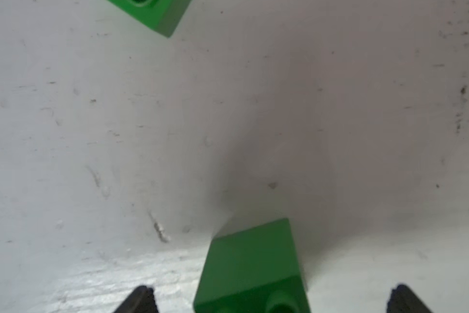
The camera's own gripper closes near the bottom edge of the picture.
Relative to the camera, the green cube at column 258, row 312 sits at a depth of 3.6 inches.
